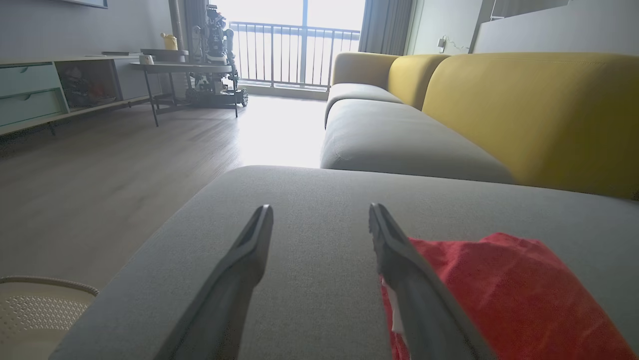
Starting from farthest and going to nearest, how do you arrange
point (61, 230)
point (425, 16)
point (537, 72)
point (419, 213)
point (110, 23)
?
point (425, 16), point (110, 23), point (61, 230), point (537, 72), point (419, 213)

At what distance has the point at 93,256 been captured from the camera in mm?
760

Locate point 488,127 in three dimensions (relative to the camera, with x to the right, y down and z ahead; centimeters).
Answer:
(63.4, -16.5, 88.9)

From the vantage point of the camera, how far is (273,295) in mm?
247

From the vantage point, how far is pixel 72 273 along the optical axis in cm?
69.9

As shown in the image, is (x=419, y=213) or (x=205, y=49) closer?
(x=419, y=213)

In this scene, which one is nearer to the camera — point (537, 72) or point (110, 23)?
point (537, 72)

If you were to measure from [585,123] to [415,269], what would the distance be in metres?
0.84

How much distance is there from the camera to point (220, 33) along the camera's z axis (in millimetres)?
2423

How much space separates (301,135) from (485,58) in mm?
1277

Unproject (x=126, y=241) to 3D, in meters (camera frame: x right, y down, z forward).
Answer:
(-0.666, 0.240, 0.829)

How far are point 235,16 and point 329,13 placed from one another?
4.208 feet

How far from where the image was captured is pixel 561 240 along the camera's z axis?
328 millimetres

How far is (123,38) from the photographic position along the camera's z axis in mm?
2251

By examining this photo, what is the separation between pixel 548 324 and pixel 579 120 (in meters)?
0.67

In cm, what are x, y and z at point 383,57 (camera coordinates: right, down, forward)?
(65.2, -115.0, 242.6)

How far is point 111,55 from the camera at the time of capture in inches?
70.59

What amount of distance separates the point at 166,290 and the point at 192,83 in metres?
2.97

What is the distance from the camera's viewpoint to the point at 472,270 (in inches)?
8.87

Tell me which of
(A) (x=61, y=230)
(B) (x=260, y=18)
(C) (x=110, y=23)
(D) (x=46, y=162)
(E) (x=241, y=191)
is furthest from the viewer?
(B) (x=260, y=18)

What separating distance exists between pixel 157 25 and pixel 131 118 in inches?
49.92

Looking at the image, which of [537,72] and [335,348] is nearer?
[335,348]

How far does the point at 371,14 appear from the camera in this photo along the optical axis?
3075 mm
